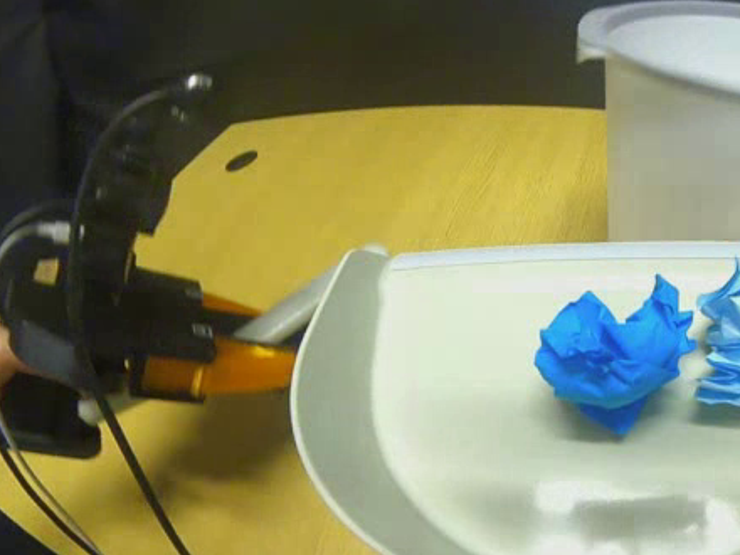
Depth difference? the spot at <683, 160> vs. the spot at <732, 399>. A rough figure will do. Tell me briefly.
Estimated 14 centimeters.
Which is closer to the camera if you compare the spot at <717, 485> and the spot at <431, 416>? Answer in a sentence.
The spot at <717, 485> sits closer.
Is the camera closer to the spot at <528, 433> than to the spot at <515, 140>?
Yes
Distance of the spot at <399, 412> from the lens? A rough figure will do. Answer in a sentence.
I'd say 18 centimeters.
